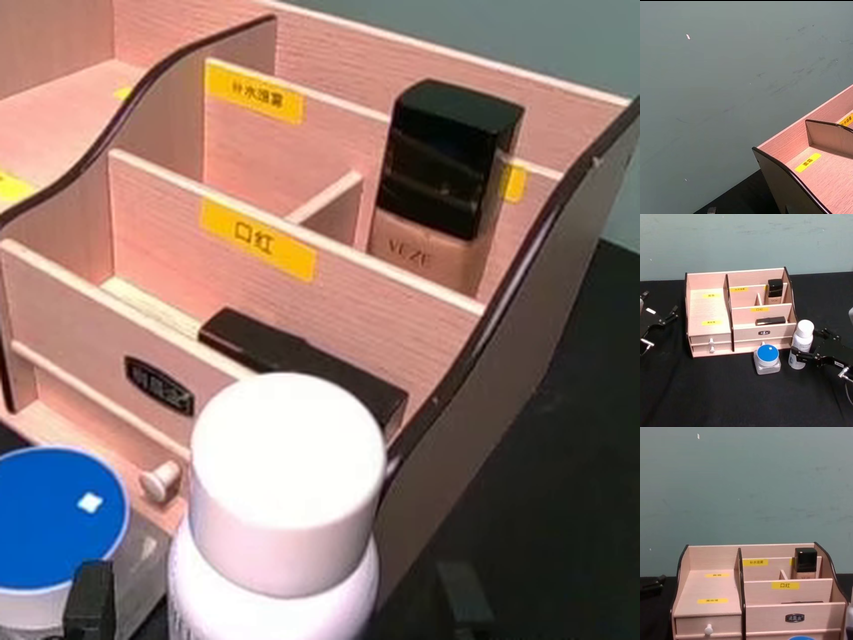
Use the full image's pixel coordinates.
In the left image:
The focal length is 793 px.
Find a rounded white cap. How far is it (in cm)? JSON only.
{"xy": [279, 514], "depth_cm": 13.3}
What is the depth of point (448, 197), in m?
0.259
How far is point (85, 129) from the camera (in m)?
0.370
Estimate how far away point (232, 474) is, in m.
0.138
